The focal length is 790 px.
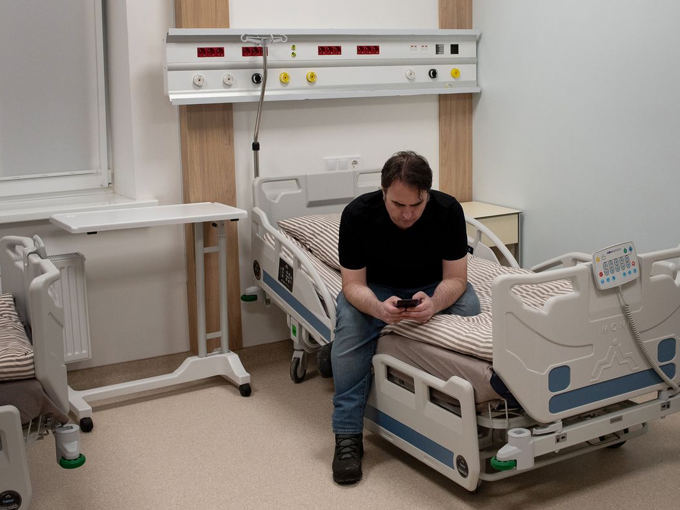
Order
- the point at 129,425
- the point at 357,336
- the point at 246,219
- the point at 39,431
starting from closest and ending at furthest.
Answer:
the point at 39,431 → the point at 357,336 → the point at 129,425 → the point at 246,219

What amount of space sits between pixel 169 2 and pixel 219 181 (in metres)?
0.83

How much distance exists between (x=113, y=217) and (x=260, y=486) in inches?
48.5

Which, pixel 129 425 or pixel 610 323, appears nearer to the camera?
pixel 610 323

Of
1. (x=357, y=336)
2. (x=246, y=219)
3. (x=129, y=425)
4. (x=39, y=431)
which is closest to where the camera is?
(x=39, y=431)

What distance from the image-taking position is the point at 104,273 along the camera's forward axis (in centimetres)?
357

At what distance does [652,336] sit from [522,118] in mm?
1749

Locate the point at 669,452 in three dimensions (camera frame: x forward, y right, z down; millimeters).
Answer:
(2857, 1200, 721)

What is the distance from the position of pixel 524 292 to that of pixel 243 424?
4.12 ft

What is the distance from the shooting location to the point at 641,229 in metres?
3.40

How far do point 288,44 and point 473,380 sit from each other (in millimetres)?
2023

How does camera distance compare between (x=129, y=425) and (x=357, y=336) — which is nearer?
(x=357, y=336)

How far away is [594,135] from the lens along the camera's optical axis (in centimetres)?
356

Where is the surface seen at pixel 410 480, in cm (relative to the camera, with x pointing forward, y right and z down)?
(272, 24, 78)

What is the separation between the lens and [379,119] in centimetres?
412

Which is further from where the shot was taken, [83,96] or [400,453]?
[83,96]

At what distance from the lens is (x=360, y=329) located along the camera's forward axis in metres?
2.75

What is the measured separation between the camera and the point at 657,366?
8.24 ft

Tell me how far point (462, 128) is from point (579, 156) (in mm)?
820

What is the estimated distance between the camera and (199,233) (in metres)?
3.41

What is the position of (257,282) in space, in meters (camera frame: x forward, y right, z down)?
(3.77, -0.39, 0.13)

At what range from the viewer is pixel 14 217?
328cm

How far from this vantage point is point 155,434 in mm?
3148
